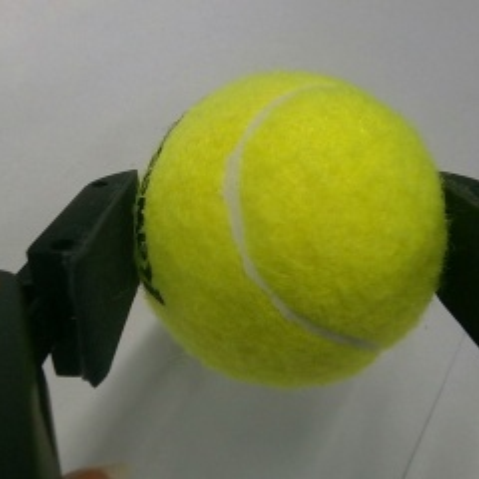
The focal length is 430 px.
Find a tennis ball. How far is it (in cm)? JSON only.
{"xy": [292, 224], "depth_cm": 7.8}
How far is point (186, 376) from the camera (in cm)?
14.5
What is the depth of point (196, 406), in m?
0.142
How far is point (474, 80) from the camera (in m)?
0.250
